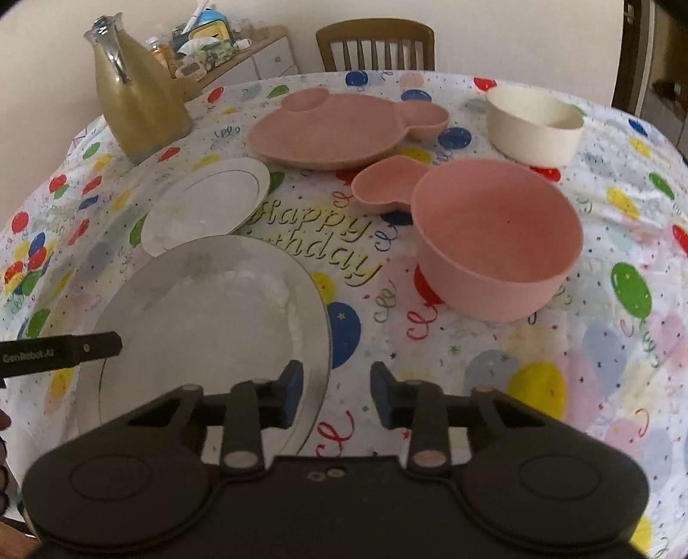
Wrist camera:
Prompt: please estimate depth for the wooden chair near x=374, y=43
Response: The z-distance from the camera to the wooden chair near x=374, y=43 is 35 inches.

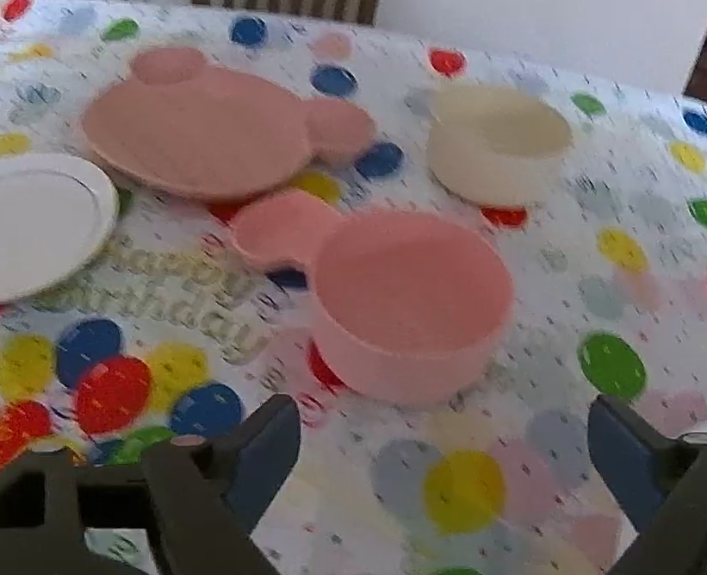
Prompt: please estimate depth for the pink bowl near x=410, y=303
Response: The z-distance from the camera to the pink bowl near x=410, y=303 is 14 inches.

